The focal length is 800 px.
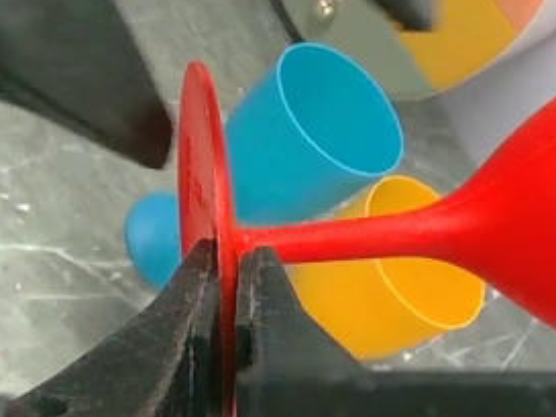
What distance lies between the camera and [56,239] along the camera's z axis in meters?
0.47

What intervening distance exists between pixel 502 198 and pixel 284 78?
279 mm

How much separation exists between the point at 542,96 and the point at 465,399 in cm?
77.5

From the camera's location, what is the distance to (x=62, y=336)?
44.1 centimetres

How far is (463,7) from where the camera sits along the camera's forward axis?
596mm

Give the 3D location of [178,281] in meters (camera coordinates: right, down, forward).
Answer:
(-0.015, 0.011, 0.123)

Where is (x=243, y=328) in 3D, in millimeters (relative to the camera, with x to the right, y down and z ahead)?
(-4, 15, 101)

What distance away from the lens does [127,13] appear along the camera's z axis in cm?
59.1

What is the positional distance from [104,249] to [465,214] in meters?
0.35

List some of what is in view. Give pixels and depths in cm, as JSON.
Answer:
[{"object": "yellow cup", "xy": [416, 281], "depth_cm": 44.7}]

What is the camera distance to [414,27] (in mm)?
126

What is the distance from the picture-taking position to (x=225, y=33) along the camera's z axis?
2.148 feet

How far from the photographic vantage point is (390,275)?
0.45 meters

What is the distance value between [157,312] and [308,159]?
0.935 feet

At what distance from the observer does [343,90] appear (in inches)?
17.63
